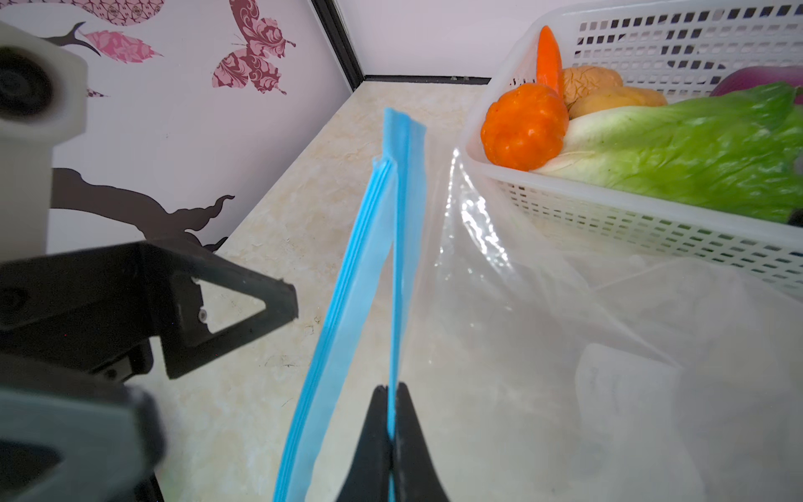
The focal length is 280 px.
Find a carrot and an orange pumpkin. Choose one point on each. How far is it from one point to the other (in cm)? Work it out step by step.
Carrot: pixel (548, 65), depth ≈ 33.0 cm
Orange pumpkin: pixel (525, 126), depth ≈ 25.1 cm
Difference across the image ≈ 11.6 cm
Depth difference = 33.0 − 25.1 = 7.9 cm
Distance = √(difference across the image² + depth difference²) = √(11.6² + 7.9²) = 14.0 cm
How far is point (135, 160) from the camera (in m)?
0.459
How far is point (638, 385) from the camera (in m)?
0.226
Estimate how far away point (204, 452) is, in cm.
32.7
